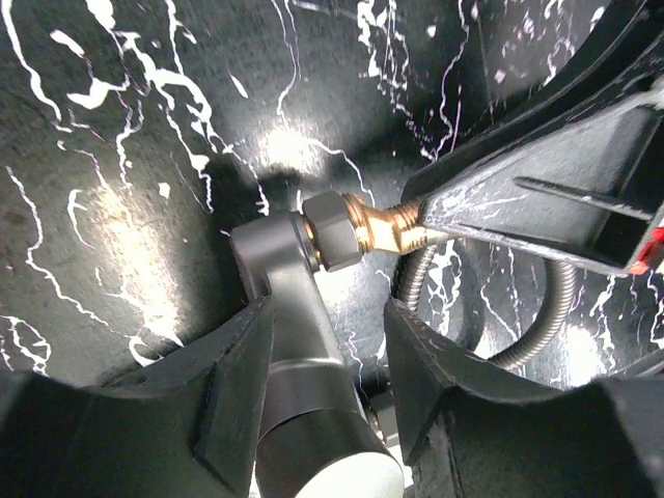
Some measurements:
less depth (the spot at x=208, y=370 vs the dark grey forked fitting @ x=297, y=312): the spot at x=208, y=370
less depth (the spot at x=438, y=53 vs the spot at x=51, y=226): the spot at x=51, y=226
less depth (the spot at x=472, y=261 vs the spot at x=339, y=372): the spot at x=339, y=372
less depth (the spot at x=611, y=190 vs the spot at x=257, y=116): the spot at x=611, y=190
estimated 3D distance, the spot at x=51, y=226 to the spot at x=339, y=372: 14.4 cm
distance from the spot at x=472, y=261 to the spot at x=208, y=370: 21.0 cm
